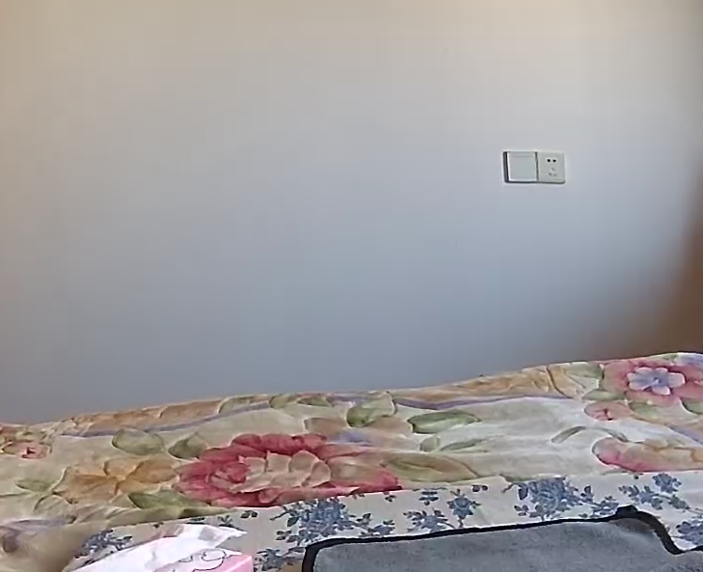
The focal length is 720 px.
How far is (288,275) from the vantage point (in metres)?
1.783

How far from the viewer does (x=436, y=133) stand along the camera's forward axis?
1797 millimetres

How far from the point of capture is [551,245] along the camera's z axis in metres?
1.844

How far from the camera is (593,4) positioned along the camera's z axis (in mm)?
1814

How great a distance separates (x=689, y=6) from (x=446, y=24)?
0.755m

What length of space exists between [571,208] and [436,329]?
0.489 metres

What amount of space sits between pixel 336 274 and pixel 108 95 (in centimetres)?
73.6

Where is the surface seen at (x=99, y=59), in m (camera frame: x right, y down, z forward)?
(-0.616, -0.600, 1.691)

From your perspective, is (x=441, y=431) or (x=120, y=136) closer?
(x=441, y=431)

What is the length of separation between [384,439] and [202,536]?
0.520 m

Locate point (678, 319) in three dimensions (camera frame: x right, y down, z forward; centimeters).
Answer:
(92.4, 5.9, 189.2)

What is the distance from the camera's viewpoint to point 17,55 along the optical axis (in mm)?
1663

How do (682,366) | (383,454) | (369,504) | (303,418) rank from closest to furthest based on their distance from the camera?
(369,504), (383,454), (303,418), (682,366)

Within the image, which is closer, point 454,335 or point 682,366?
point 682,366

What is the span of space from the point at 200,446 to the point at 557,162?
51.29 inches

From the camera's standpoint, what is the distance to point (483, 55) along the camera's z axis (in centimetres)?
179.4

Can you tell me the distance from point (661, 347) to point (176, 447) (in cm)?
148.2

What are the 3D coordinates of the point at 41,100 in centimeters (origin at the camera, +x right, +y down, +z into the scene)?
(-76.8, -50.5, 168.1)

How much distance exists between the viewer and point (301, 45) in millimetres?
1746

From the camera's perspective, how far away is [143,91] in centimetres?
171.0

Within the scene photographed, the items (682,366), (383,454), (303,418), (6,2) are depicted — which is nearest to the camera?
(383,454)

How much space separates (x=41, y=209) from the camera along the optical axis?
170.2 cm

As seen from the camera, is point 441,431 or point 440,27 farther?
point 440,27
